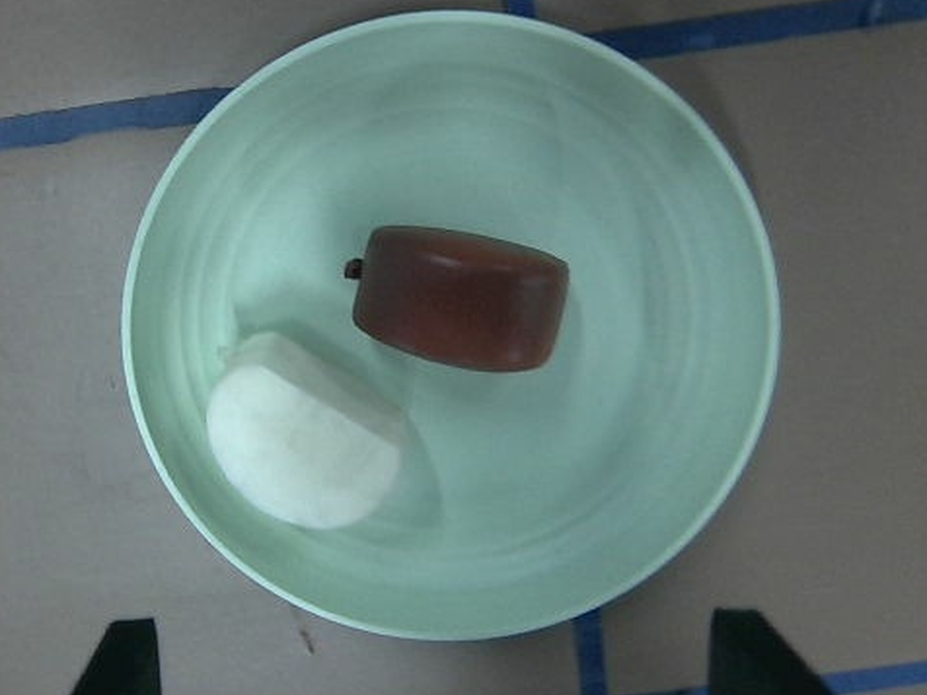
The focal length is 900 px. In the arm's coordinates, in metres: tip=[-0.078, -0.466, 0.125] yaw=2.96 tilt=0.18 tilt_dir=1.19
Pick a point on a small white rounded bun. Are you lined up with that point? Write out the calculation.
Small white rounded bun: at (306, 440)
Where the gripper would land: (411, 387)
Error right in the image ≈ -0.031 m
Error up in the image ≈ -0.010 m
Image right, in the arm's axes = (cos(yaw), sin(yaw)) = (cos(2.96), sin(2.96)) = (-0.984, 0.181)
Image up, in the arm's axes = (-sin(yaw), cos(yaw)) = (-0.181, -0.984)
Move = error right · image right + error up · image up = -0.031 · (-0.984, 0.181) + (-0.010) · (-0.181, -0.984) = (0.032, 0.004) m
New position = tip + move = (-0.078, -0.466) + (0.032, 0.004) = (-0.046, -0.462) m
Length of the move = √(0.032² + 0.004²) = 0.032 m
Lined up (within 0.02 m)? 0.032 ≥ 0.02, so no
